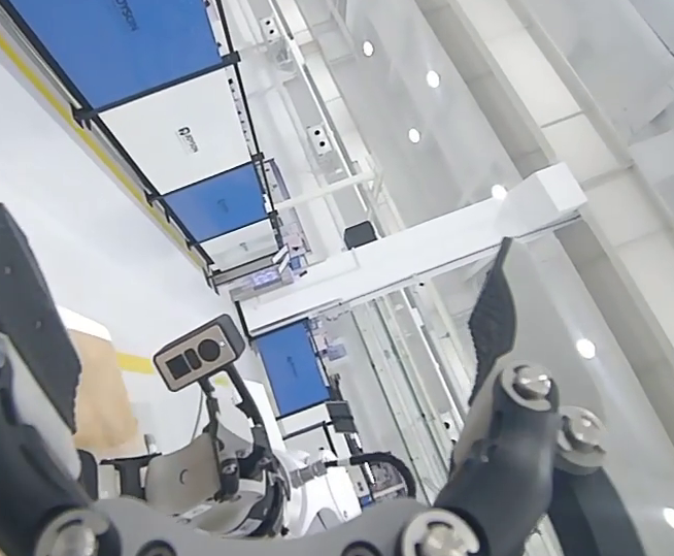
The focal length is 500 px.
depth at the surface at (339, 69) (meters): 7.13
camera depth of the surface at (79, 297) (meters): 2.30
the surface at (325, 85) depth value (meters): 7.17
the surface at (218, 174)–the surface at (339, 69) distance (meters): 3.72
the surface at (222, 18) observed depth (meters): 2.71
the surface at (218, 174) distance from lens (meters): 4.31
